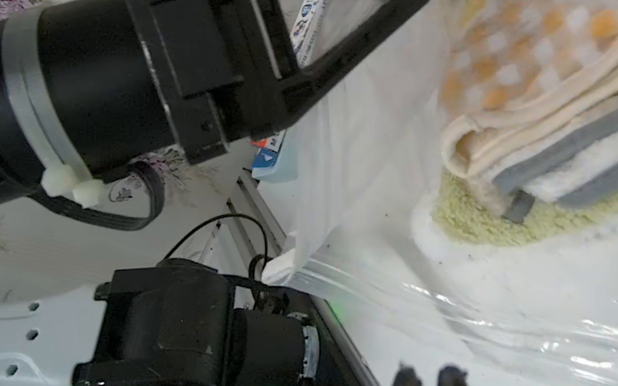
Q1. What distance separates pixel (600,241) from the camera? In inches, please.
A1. Approx. 8.9 in.

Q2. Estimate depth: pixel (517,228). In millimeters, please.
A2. Approx. 249 mm.

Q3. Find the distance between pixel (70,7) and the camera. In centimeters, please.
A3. Approx. 18.3 cm.

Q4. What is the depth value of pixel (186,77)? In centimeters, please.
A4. Approx. 16.4 cm.

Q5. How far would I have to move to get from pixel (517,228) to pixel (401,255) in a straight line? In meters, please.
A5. Approx. 0.121 m.

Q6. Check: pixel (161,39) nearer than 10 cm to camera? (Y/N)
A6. N.

